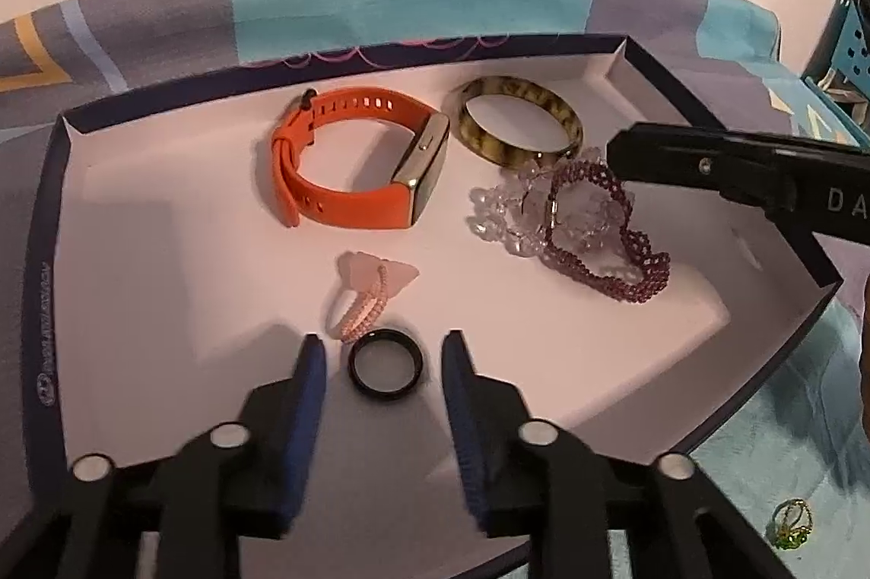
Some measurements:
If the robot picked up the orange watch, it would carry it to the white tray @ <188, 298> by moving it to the left in the frame.
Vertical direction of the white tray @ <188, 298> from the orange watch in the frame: down
